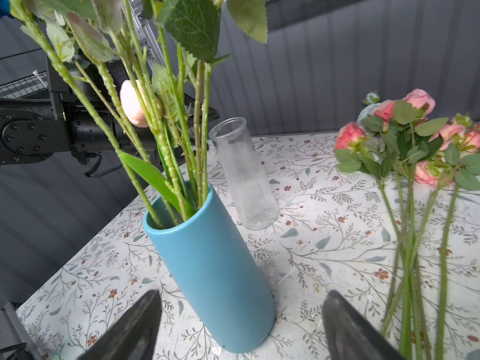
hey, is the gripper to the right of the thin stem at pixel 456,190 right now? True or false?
False.

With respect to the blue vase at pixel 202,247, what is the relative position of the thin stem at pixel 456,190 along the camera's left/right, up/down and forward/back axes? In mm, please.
387 right; 41 up; 161 forward

